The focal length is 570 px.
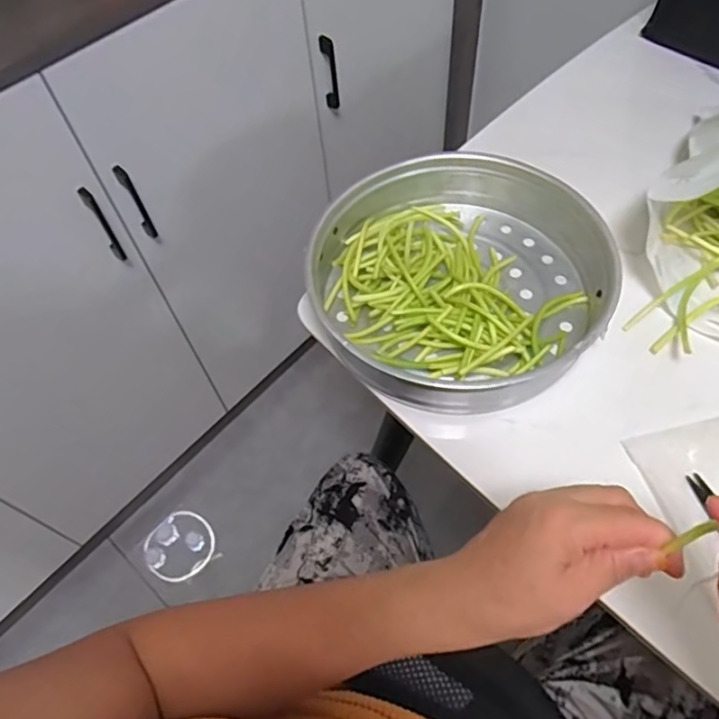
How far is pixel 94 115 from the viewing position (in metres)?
0.66

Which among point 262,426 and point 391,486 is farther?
point 262,426

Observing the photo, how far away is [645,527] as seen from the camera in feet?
0.97

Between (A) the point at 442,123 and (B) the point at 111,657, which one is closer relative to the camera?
(B) the point at 111,657

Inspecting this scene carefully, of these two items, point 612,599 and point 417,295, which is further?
point 417,295

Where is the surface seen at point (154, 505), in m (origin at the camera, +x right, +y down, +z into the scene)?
(-0.443, 0.316, 1.243)

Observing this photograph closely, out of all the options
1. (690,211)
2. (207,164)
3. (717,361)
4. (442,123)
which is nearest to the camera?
(717,361)

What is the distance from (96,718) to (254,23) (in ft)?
2.59

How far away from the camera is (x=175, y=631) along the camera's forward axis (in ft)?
1.08

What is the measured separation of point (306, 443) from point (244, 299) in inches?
15.21

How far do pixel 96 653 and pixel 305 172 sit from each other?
85.8cm

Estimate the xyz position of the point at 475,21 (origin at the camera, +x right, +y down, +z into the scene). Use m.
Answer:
(0.231, -0.672, 1.124)

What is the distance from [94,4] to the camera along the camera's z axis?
27.16 inches

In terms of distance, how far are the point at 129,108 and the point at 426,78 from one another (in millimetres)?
652

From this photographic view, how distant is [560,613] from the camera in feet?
0.96

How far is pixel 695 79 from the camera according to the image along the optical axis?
2.589 feet

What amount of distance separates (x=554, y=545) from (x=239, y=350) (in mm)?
945

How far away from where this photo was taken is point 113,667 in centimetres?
29.8

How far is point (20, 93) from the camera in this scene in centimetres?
59.1

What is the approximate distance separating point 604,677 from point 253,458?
0.89 m

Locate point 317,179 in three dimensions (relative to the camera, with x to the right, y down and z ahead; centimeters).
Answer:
(-7.8, -33.1, 104.2)

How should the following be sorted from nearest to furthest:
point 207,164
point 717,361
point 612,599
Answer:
point 612,599, point 717,361, point 207,164

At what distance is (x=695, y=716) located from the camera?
52.6cm
